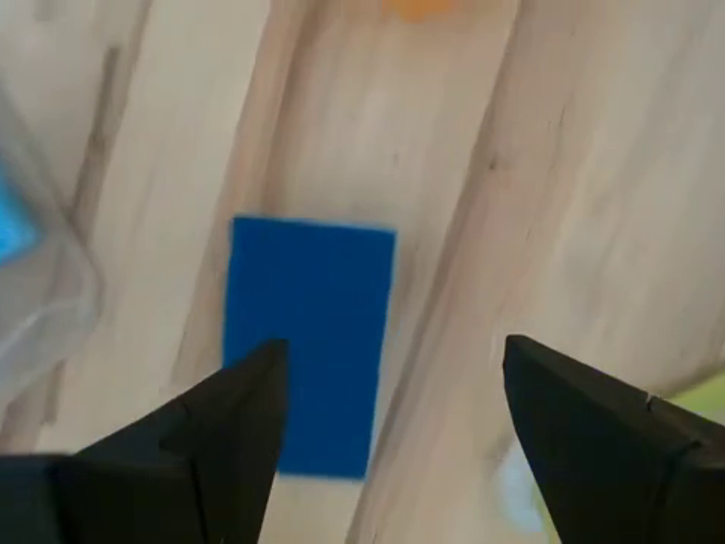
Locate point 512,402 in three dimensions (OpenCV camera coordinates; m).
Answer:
(0.031, 0.027, 0.102)

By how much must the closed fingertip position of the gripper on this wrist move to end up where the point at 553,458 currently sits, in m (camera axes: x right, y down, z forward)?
(0.025, 0.013, -0.024)

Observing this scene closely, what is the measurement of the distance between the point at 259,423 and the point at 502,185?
15.5 cm

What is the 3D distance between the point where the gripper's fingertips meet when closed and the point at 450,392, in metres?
0.112

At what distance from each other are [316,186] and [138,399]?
11.5cm

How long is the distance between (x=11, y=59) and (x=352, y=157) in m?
0.133

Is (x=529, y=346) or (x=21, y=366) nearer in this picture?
(x=529, y=346)

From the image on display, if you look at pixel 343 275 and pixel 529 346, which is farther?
pixel 343 275

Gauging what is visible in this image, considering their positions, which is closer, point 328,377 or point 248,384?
point 248,384

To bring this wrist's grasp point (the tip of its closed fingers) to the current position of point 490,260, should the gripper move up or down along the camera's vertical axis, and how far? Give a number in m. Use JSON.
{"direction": "up", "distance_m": 0.025}

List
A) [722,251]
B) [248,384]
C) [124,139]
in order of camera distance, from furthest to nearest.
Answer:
1. [722,251]
2. [124,139]
3. [248,384]

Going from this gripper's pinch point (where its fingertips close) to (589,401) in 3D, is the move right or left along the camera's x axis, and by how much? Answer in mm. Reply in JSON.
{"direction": "right", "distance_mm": 26}

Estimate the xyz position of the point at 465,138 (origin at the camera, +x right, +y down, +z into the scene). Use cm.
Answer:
(4.2, -5.4, 19.9)

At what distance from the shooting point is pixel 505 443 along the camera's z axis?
0.716 feet

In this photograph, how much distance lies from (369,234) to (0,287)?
0.482 feet

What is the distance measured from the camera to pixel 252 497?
81mm

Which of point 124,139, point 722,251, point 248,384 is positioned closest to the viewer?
point 248,384

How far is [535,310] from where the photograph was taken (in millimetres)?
211

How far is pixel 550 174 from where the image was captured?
0.668ft

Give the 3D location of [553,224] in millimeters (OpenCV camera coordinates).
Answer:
(80, -20, 207)

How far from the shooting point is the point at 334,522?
216 millimetres

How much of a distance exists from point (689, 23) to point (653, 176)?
0.062 m

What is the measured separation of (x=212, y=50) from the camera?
0.609 ft

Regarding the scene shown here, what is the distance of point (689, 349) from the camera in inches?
8.66

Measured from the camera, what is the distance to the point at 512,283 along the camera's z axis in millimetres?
208

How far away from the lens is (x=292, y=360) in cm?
19.4
